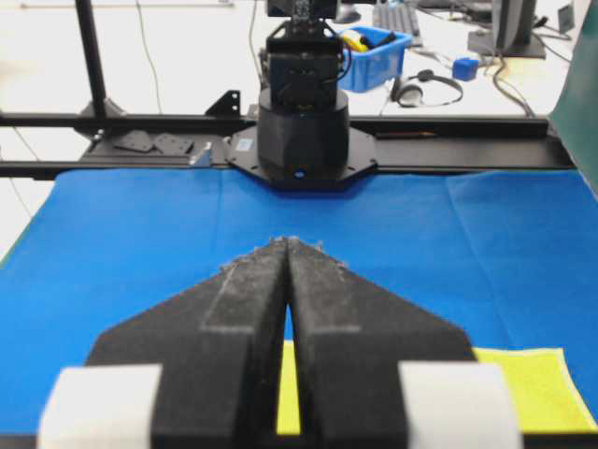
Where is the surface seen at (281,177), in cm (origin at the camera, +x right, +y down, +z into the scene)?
(-1.7, -7.1, 76.9)

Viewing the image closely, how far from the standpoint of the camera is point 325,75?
2.275 ft

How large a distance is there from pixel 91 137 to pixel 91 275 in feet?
1.28

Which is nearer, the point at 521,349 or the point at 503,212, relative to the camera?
the point at 521,349

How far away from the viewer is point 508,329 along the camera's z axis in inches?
22.41

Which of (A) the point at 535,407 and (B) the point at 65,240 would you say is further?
(B) the point at 65,240

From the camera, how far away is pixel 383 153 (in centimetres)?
87.2

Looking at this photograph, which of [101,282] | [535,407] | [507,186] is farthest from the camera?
[507,186]

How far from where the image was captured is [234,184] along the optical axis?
80.3 cm

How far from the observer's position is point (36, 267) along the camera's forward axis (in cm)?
63.4

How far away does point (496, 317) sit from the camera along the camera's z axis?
0.58 meters

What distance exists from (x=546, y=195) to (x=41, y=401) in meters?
0.64

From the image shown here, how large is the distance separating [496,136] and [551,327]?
43.8 centimetres

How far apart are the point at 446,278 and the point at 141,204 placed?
0.38 meters

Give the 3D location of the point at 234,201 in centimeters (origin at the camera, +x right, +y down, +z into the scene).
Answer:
(-7.6, -4.0, 76.5)

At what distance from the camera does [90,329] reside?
21.79 inches

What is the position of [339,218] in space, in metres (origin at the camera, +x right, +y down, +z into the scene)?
(0.054, -0.018, 0.733)

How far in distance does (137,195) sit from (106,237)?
0.10 meters

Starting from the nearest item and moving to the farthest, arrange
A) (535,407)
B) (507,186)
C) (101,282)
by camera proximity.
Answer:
(535,407)
(101,282)
(507,186)

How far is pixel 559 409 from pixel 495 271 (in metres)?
0.19

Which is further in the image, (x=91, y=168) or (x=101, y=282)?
(x=91, y=168)

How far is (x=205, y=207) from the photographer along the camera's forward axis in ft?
2.47

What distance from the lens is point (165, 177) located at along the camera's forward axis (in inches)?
32.20
